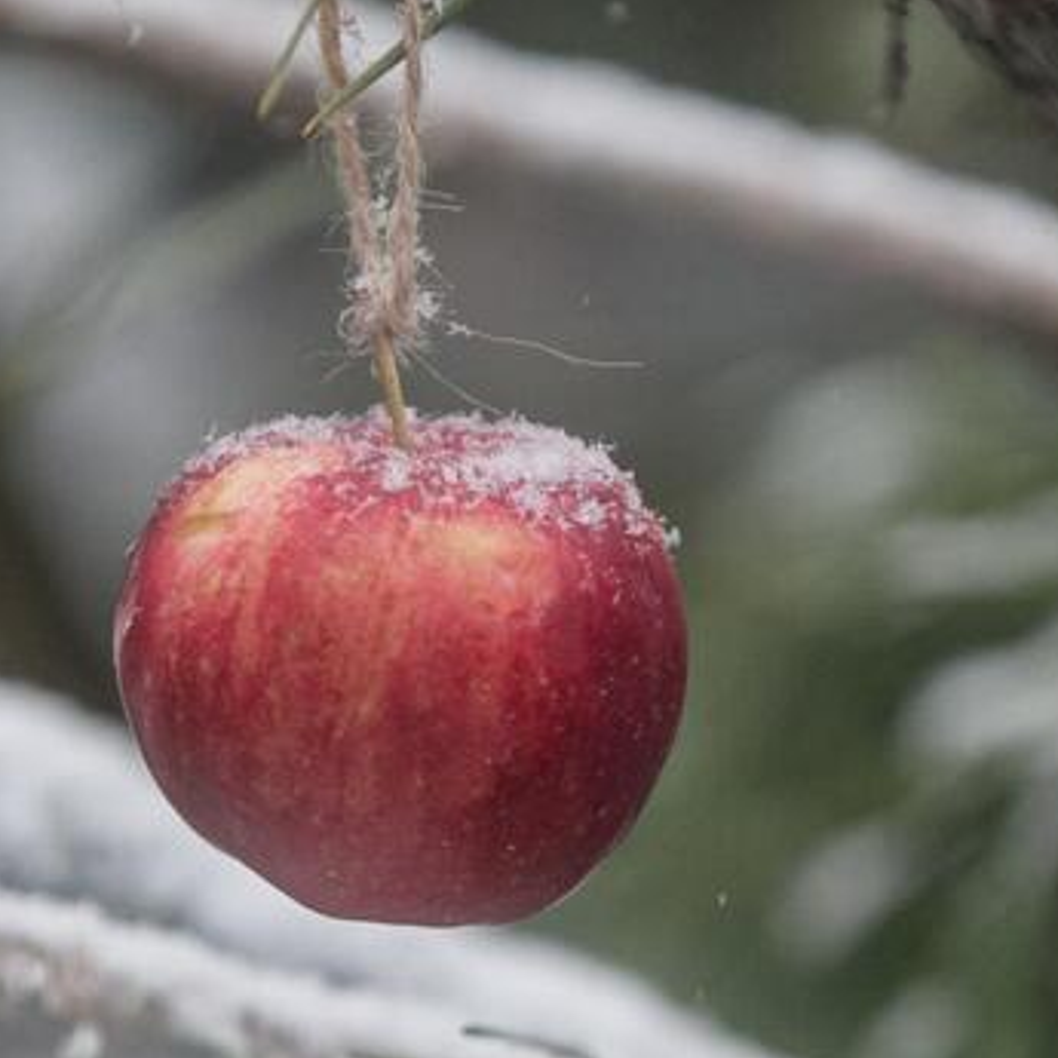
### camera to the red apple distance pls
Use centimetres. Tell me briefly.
Seen from the camera, the red apple lies at a depth of 45.1 cm.

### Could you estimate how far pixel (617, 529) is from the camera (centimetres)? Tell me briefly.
Relative to the camera, pixel (617, 529) sits at a depth of 46.6 cm.

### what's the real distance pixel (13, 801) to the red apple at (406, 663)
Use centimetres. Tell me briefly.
A straight line from pixel (13, 801) to the red apple at (406, 663) would be 22.7 cm long.

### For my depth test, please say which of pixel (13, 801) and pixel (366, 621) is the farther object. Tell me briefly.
Between pixel (366, 621) and pixel (13, 801), the one that lies farther from the camera is pixel (13, 801).

